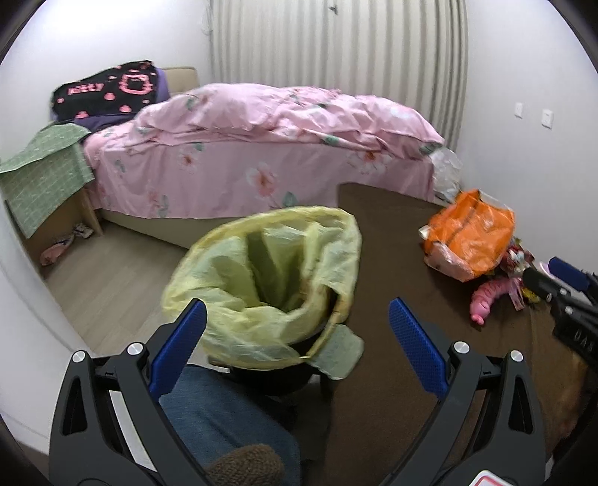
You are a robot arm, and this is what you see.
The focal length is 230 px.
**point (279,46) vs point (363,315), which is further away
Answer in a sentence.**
Point (279,46) is further.

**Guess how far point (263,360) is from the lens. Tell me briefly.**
Approximately 8.2 inches.

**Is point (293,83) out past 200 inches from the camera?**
No

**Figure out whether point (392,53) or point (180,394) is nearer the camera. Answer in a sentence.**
The nearer one is point (180,394).

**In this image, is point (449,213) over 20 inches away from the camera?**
No

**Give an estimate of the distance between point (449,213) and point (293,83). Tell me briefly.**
roughly 91.9 inches

